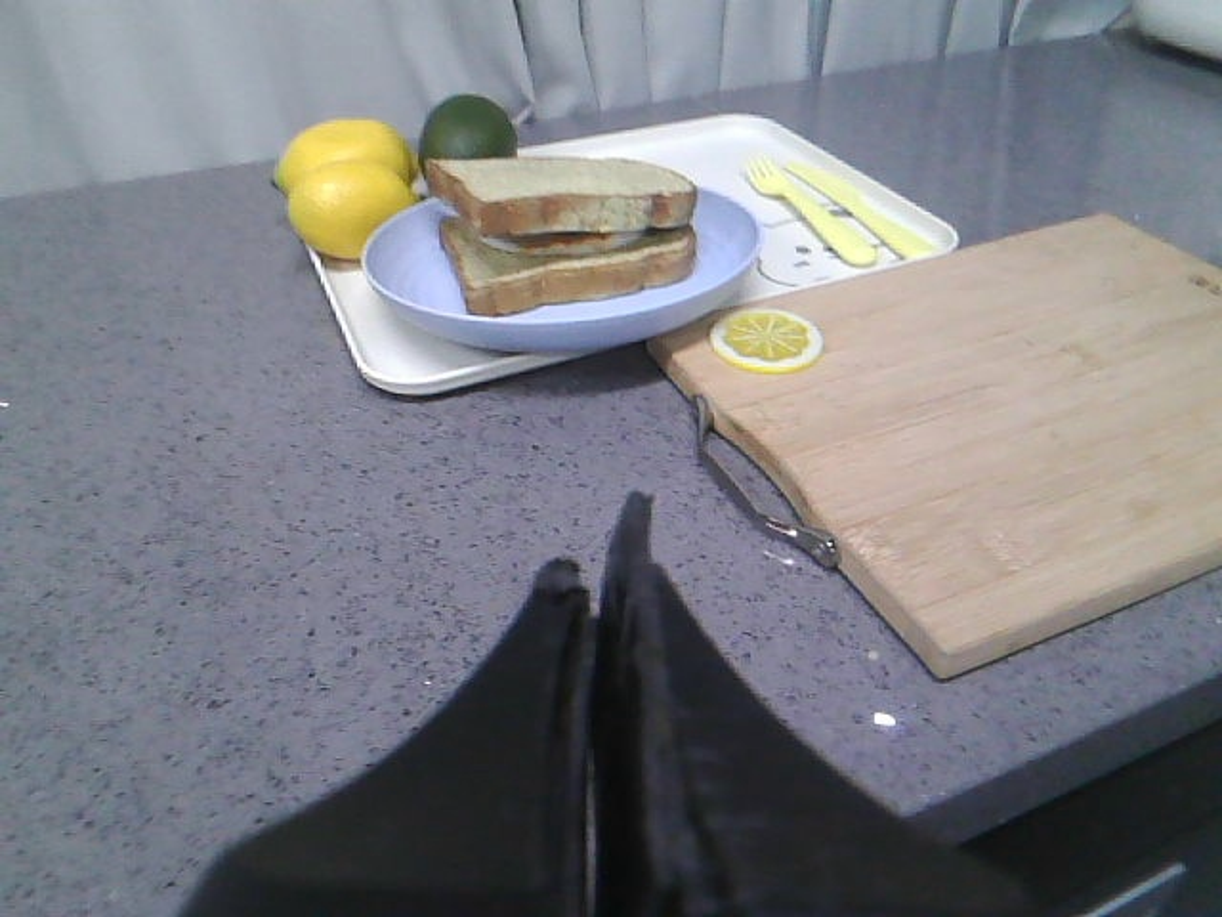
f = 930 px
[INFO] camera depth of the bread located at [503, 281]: 19.4 inches.
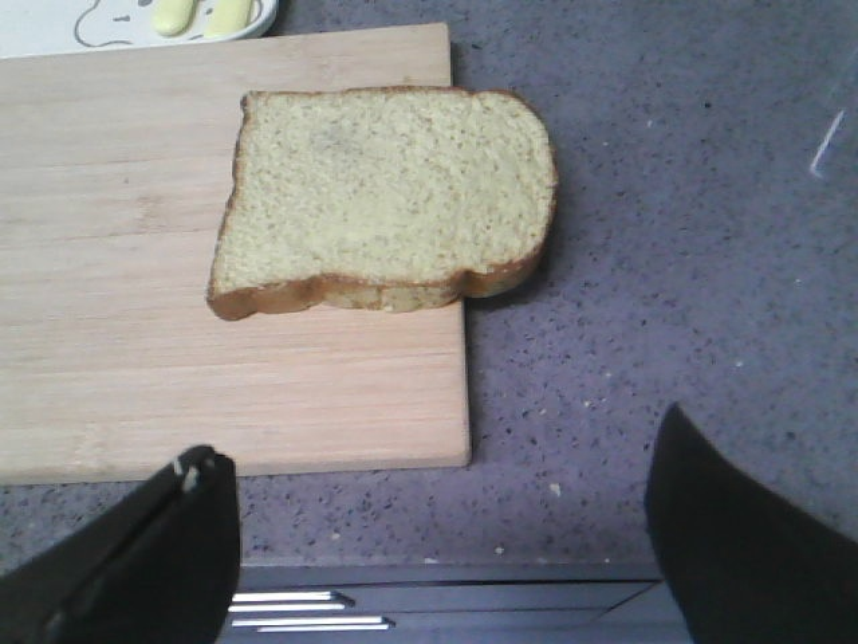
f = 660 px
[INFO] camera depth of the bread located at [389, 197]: 11.0 inches.
